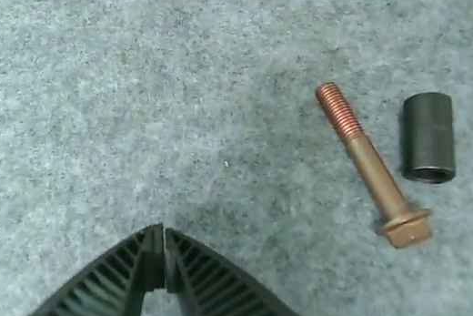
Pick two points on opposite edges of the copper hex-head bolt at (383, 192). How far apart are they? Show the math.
Physical size ≈ 6.4 cm
Edge pixels: (325, 112), (418, 240)
Size in pixels = sqrt((418 - 325)^2 + (240 - 112)^2) = 158 px
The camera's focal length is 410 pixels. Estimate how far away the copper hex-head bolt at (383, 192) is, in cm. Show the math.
Distance from the camera = focal length * physical size / size in pixels = 410 * 6.4 / 158 = 16.6 cm
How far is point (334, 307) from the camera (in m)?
0.156
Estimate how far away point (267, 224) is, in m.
0.168
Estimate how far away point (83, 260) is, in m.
0.165
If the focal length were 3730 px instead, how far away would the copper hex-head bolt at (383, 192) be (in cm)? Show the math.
Distance from the camera = focal length * physical size / size in pixels = 3730 * 6.4 / 158 = 151.1 cm
